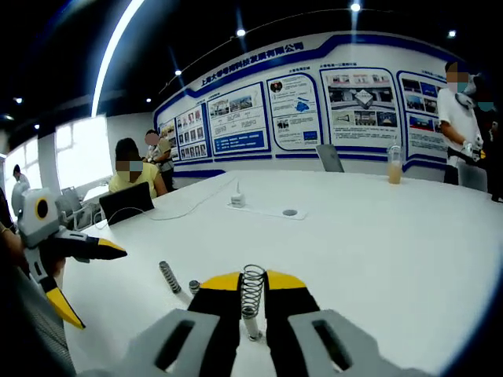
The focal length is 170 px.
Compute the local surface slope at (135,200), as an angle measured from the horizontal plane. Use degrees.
83 deg
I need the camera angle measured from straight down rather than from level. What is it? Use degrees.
75 deg
